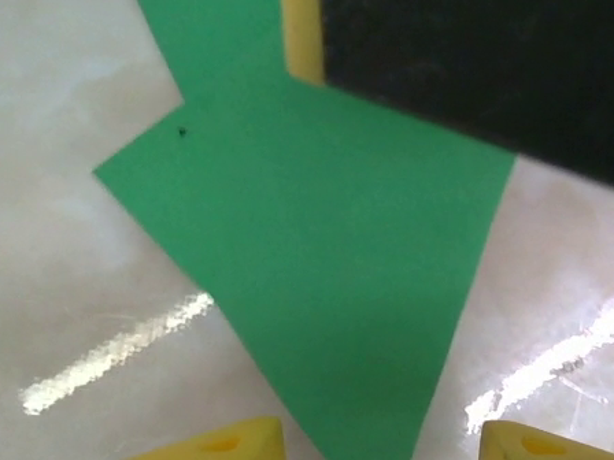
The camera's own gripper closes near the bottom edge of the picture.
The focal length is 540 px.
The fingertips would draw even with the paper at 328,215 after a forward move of 0.04 m.
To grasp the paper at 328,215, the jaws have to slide left.
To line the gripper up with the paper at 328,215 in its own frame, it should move 0.01 m to the left and 0.03 m up.
